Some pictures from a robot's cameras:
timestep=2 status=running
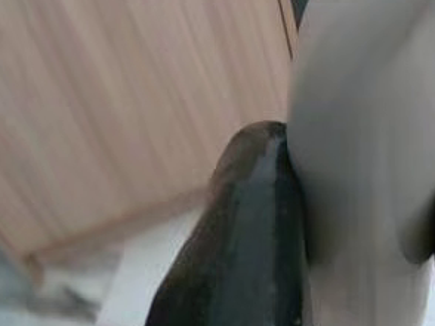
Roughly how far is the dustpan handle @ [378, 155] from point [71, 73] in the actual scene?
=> 87.1 centimeters.
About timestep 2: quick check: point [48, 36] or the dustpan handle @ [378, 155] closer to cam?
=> The dustpan handle @ [378, 155].
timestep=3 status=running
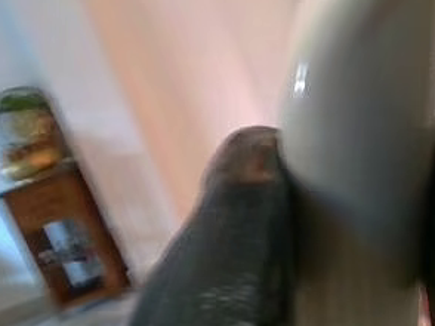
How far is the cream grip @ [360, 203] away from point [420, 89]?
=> 1.7 centimeters.
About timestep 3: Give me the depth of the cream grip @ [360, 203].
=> 7.6 centimeters.
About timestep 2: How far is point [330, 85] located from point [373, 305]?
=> 4.2 centimeters.
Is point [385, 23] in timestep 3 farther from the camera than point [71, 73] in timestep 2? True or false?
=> False.
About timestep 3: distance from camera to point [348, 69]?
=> 6.7 centimeters.
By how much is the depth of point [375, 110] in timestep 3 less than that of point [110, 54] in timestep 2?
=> 82.8 centimeters.
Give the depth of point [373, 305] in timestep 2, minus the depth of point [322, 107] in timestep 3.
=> 2.2 centimeters.
